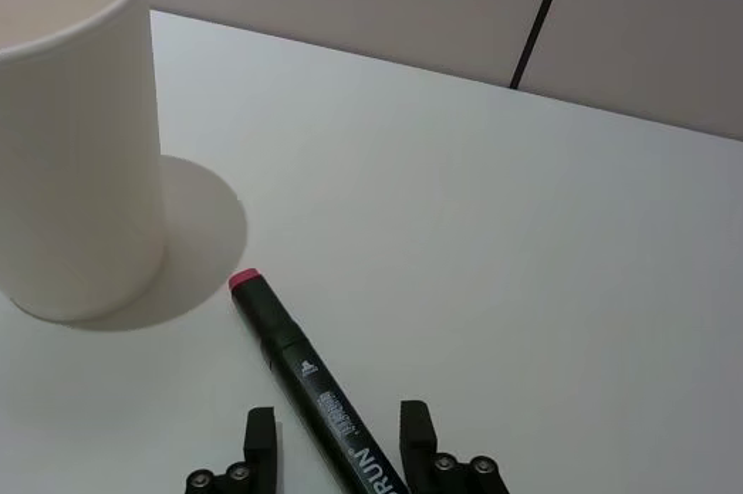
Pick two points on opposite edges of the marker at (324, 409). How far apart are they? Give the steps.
Actual size ≈ 1.5 cm
Edge pixels: (306, 421), (346, 396)
Size in the image = √((346 − 306)² + (421 − 396)²) = 47 px
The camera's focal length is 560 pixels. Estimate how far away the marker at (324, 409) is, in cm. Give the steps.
Distance from the camera = focal length × actual size / size in the image = 560 × 1.5 / 47 = 17.9 cm
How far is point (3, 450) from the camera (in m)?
0.18
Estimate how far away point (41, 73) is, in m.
0.12
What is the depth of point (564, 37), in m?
0.28
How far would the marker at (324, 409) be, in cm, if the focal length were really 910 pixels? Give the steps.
Distance from the camera = focal length × actual size / size in the image = 910 × 1.5 / 47 = 29.0 cm
